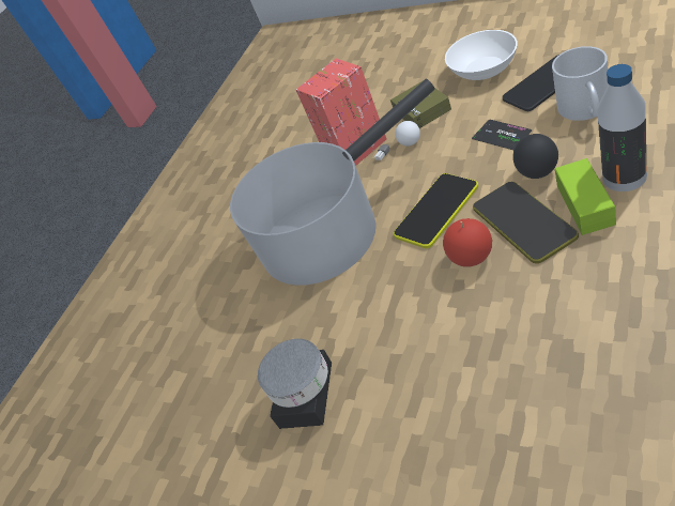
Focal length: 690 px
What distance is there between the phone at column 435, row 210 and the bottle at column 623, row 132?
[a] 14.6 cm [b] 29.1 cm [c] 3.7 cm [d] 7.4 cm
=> [b] 29.1 cm
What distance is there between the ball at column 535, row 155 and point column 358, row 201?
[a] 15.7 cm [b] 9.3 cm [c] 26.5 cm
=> [c] 26.5 cm
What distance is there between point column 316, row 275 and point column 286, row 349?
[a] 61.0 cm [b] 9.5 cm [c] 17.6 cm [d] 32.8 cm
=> [c] 17.6 cm
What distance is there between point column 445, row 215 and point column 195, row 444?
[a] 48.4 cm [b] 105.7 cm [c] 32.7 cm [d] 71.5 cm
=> [a] 48.4 cm
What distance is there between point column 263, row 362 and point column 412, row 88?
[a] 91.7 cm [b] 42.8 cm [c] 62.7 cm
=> [c] 62.7 cm
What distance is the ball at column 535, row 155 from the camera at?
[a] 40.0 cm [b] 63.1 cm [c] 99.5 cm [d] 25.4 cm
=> [c] 99.5 cm
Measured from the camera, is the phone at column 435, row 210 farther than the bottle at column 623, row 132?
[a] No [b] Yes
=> [b] Yes
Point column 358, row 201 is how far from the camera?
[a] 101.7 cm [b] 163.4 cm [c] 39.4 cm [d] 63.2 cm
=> [a] 101.7 cm
